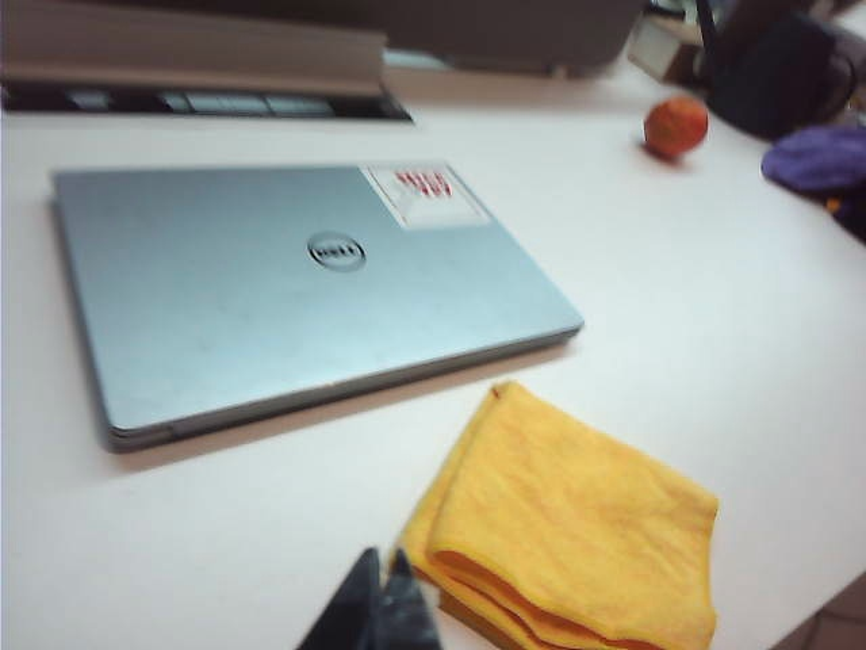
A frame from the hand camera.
1. If we only count the gripper's forward direction, how far is the laptop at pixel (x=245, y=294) from the fingertips?
I'd say 276 millimetres.
2. my fingertips and the yellow rag, less than 100 millimetres apart? True or false?
false
3. Looking at the gripper, is the laptop off to its left or its right?
That's left.
